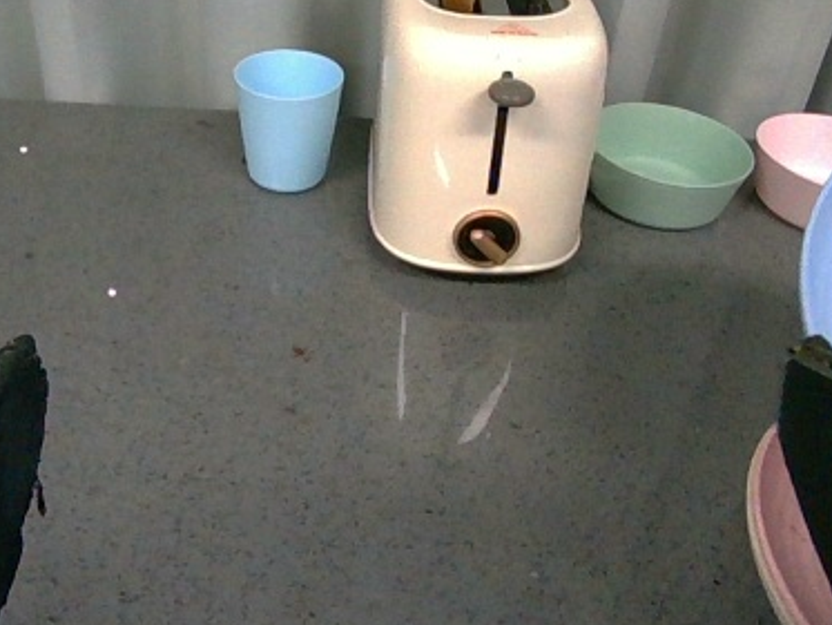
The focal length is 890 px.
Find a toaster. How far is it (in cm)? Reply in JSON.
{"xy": [491, 92], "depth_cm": 47.6}
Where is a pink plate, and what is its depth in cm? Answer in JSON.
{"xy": [788, 565], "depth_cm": 38.1}
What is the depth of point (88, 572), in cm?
38.8
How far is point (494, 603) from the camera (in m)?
0.38
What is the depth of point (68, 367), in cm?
49.8
